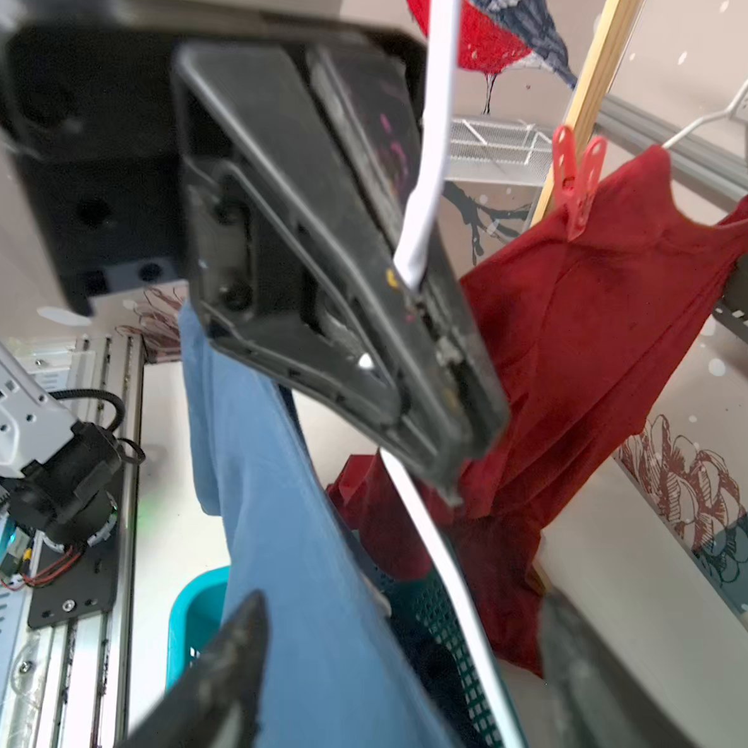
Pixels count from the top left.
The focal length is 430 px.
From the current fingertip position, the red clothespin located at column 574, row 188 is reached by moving 89 millimeters to the right, 66 millimeters up and 179 millimeters forward.
